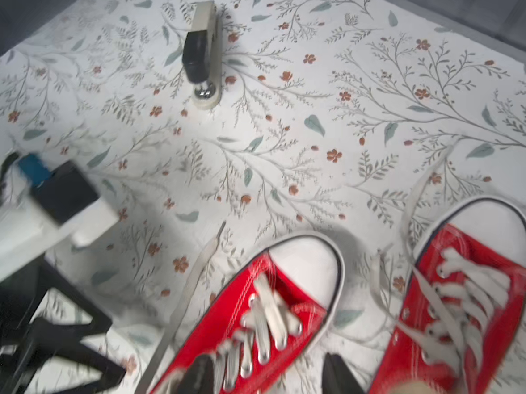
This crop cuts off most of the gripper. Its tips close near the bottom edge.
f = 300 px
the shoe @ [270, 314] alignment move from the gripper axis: left: 0.1 inches and down: 3.5 inches
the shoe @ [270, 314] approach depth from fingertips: 4.3 inches
